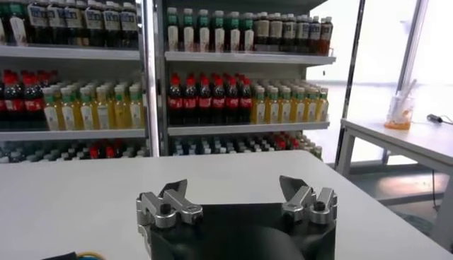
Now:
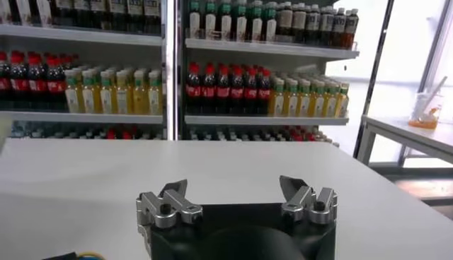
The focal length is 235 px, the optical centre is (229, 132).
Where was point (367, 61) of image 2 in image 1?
[344, 66]
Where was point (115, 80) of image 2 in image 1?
[96, 96]
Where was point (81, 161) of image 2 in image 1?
[56, 186]
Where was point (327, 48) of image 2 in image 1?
[304, 55]
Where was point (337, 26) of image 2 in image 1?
[313, 34]
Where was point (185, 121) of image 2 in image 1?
[169, 133]
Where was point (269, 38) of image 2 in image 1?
[247, 48]
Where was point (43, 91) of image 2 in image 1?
[20, 110]
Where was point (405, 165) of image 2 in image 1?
[389, 163]
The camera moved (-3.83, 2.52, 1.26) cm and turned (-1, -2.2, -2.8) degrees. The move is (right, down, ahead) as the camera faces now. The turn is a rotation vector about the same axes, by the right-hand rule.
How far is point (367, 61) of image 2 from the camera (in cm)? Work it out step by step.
Match in image 1: (344, 66)
Lens distortion: small
Corrected for the turn = (344, 66) rotated by (1, 2.2, 2.8) degrees = (359, 66)
Parallax in x = 359 − 367 = -8 px, too small to triangulate
Depth by eye ≈ 178.2 cm
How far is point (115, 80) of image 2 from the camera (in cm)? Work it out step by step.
Match in image 1: (96, 96)
Lens distortion: small
Corrected for the turn = (96, 96) rotated by (1, 2.2, 2.8) degrees = (109, 86)
Parallax in x = 109 − 115 = -6 px, too small to triangulate
Depth by eye ≈ 110.6 cm
